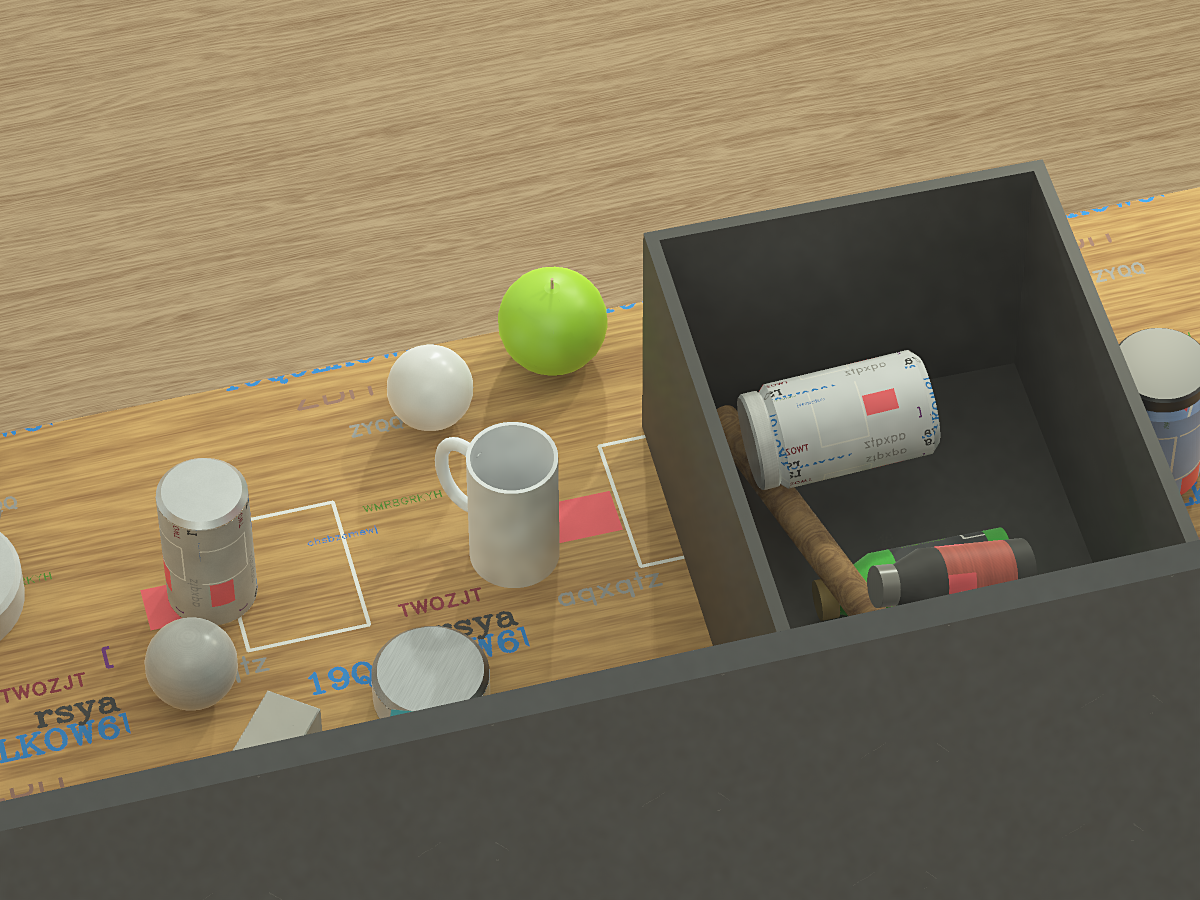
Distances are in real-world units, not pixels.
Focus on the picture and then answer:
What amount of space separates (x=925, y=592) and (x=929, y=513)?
0.222m

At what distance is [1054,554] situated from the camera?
347.7 cm

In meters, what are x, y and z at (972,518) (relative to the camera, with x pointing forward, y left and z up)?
(3.498, -0.277, -0.051)

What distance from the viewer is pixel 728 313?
11.369 ft

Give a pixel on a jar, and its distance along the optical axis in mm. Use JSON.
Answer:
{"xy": [839, 421], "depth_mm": 3393}

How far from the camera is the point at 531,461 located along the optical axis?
3.444 meters

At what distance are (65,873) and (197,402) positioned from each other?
0.927 m

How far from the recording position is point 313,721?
3.339 meters

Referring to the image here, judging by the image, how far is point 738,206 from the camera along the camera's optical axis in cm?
458.8

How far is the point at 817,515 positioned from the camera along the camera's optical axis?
350.1cm

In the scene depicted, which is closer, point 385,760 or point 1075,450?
point 385,760

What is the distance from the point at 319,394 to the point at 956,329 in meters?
0.485

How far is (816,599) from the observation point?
3419 millimetres

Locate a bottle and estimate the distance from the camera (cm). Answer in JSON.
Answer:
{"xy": [949, 571], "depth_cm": 328.9}

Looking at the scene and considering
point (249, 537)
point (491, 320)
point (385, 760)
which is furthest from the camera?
point (491, 320)

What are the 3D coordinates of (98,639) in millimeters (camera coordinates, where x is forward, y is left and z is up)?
(3434, 366, -138)

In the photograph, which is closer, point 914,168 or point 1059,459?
point 1059,459

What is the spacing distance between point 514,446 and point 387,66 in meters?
1.337

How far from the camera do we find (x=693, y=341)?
3480 mm
